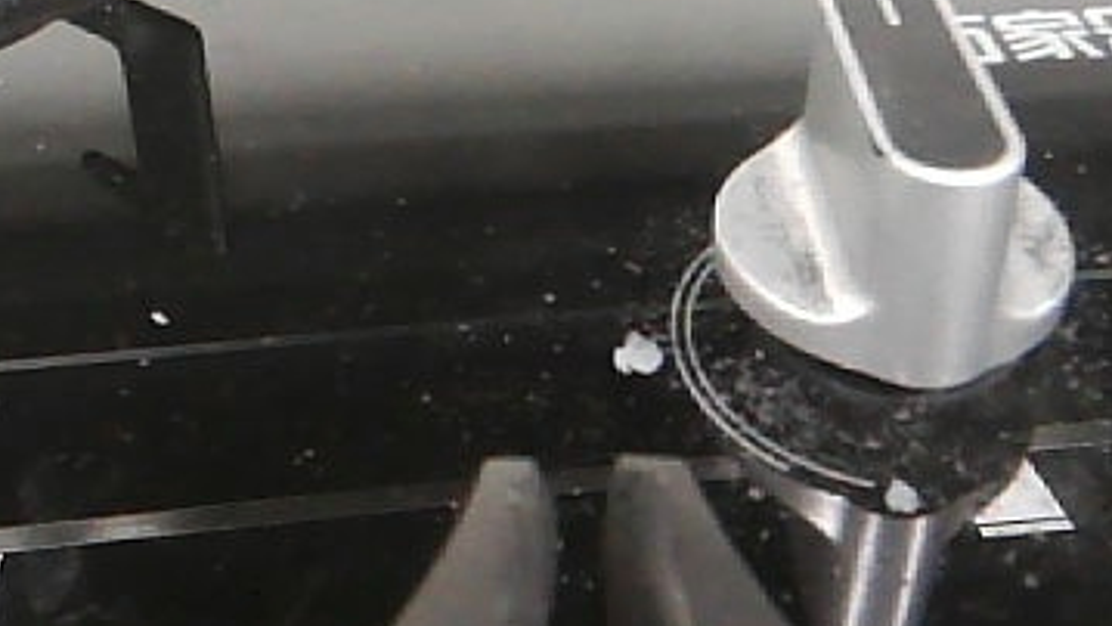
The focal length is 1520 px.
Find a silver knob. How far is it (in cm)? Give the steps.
Position in the image: (887, 243)
Edges: (837, 360), (981, 71)
Span in pixels = √((981 - 837)² + (360 - 71)²) = 323 px
Actual span ≈ 3.5 cm
Depth = focal length × actual span / span in pixels = 1520 × 3.5 / 323 = 16.5 cm
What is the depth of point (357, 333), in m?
0.19
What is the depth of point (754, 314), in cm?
17.7
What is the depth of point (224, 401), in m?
0.18
